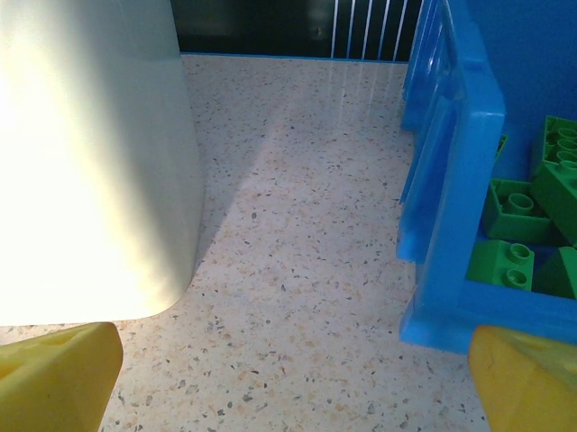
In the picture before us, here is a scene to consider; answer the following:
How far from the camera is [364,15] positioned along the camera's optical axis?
1.272 feet

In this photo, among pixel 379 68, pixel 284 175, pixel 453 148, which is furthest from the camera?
pixel 379 68

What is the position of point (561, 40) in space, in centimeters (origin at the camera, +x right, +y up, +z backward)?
(18.6, 12.0, -23.7)

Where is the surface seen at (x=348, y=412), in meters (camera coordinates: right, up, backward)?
(0.026, -0.085, -0.149)

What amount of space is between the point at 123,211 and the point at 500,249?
0.552 ft

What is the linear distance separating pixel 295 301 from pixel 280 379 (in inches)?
1.60

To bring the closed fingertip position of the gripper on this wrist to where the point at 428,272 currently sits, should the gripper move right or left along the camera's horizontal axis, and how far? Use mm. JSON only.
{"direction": "right", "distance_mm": 47}

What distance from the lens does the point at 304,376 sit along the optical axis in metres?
0.16

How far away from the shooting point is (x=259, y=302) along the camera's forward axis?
186 mm

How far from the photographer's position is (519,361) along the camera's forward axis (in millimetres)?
73

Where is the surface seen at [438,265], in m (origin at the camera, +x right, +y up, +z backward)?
(0.051, -0.017, -0.118)

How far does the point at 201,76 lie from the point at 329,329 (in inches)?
11.92

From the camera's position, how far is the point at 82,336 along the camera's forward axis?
8.0cm

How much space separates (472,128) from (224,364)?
14.2cm

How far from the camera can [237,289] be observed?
7.53 inches

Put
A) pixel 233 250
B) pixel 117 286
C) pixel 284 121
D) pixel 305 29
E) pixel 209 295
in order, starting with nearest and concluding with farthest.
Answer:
pixel 117 286, pixel 209 295, pixel 233 250, pixel 284 121, pixel 305 29

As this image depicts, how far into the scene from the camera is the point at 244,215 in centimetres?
22.9

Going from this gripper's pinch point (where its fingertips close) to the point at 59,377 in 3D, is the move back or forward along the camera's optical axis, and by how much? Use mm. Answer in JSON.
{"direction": "back", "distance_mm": 22}

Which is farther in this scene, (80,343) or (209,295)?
(209,295)

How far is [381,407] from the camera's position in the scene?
0.494 feet

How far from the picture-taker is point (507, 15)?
236 mm

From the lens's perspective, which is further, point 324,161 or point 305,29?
point 305,29

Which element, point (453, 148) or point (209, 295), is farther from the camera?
point (209, 295)

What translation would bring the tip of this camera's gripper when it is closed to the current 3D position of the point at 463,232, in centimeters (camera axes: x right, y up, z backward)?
(5.5, 2.9, -2.0)

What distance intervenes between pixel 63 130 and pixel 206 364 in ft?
0.39

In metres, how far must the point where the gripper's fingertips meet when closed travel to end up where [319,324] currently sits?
0.09

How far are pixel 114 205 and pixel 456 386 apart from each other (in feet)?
0.53
